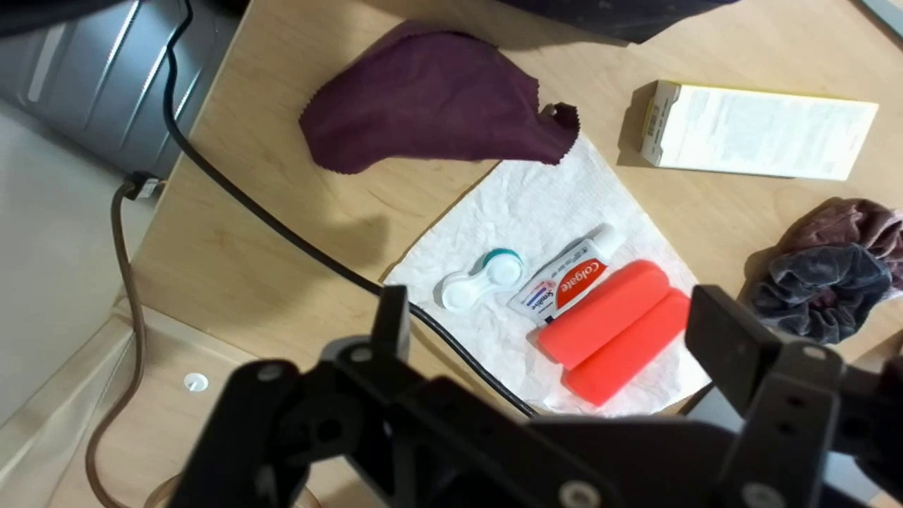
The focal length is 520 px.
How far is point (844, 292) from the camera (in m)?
0.39
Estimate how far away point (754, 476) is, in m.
0.07
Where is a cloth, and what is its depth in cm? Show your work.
Pixel: (434, 99)
Edges: (311, 100), (537, 89)
Size in the image = √((537 - 311)² + (100 - 89)²) = 226 px
Actual size ≈ 14.1 cm
Depth = focal length × actual size / size in the image = 520 × 14.1 / 226 = 32.4 cm
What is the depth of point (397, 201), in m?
0.37
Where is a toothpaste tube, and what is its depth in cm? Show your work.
Pixel: (562, 283)
Edges: (524, 315), (619, 233)
Size in the image = √((619 - 524)² + (315 - 233)²) = 125 px
Actual size ≈ 9.7 cm
Depth = focal length × actual size / size in the image = 520 × 9.7 / 125 = 40.4 cm
